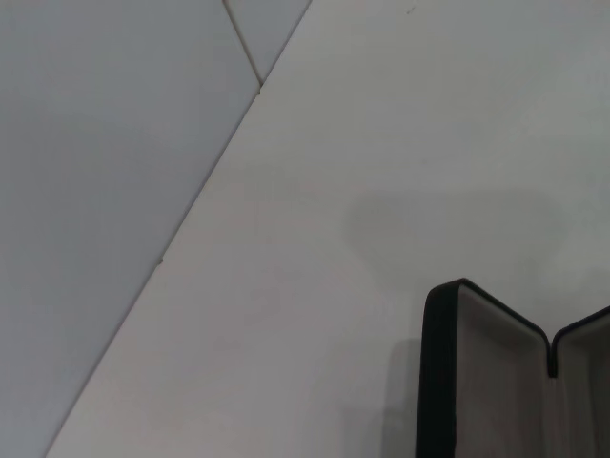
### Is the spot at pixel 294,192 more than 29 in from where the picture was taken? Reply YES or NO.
NO

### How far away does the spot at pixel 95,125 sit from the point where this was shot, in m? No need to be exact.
0.27 m

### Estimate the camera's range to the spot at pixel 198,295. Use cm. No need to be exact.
32 cm

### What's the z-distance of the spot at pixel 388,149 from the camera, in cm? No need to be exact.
34 cm

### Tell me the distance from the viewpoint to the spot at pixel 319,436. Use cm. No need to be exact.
26 cm

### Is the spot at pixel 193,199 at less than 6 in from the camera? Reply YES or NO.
NO

